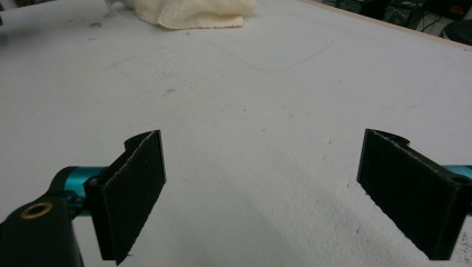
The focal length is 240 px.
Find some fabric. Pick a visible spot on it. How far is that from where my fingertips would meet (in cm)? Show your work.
Where the fingertips would meet: pixel (254, 147), depth ≈ 11.2 cm
Fabric: pixel (177, 13), depth ≈ 35.5 cm
Forward = object depth - fingertip depth = 35.5 - 11.2 = 24.3 cm
Right of the fingertips ≈ -9.4 cm
Down from the fingertips ≈ -18.2 cm
Straight-line distance = sqrt(forward^2 + right^2 + down^2) = sqrt(24.3^2 + (-9.4)^2 + (-18.2)^2) = 31.8 cm
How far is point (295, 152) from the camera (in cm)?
19.3
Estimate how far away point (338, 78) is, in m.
0.270
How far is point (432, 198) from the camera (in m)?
0.068
